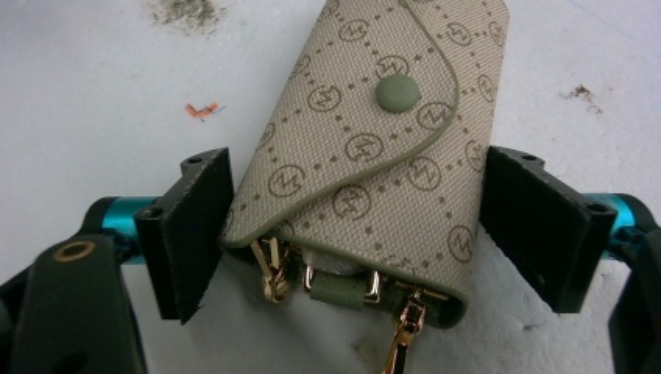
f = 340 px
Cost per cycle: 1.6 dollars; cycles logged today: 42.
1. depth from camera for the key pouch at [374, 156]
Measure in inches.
Estimated at 2.9 inches.
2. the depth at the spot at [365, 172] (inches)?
Approximately 2.9 inches.
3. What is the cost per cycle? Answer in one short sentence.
The cost per cycle is 1.6 dollars.
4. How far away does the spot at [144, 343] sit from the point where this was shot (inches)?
It's 3.4 inches away.
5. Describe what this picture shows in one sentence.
Two black gripper jaws are on either side of a beige patterned pouch with green trim, a green snap button and gold-coloured metal hardware.
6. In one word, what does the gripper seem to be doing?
Grasping
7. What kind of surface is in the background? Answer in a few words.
A white, slightly dirty surface
